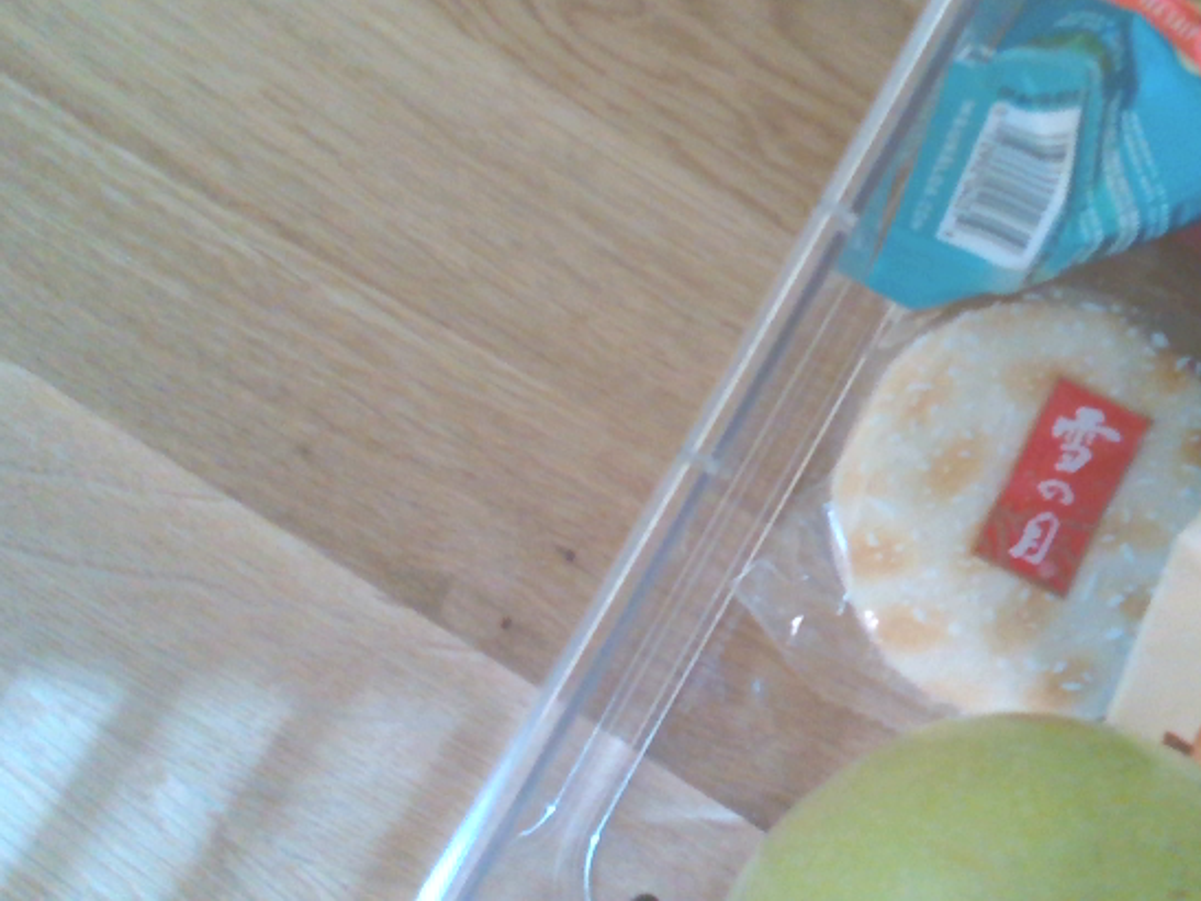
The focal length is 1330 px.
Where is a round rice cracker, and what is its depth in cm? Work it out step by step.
Position in the image: (1022, 499)
Edges: (910, 681), (1126, 321)
Size in the image = √((1126 − 910)² + (681 − 321)²) = 420 px
True size ≈ 7.2 cm
Depth = focal length × true size ÷ size in the image = 1330 × 7.2 ÷ 420 = 22.8 cm
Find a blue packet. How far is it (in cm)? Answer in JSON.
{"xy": [1054, 154], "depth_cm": 19.2}
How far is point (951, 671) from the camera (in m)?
0.23
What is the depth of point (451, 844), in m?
0.25
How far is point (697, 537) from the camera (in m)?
0.25
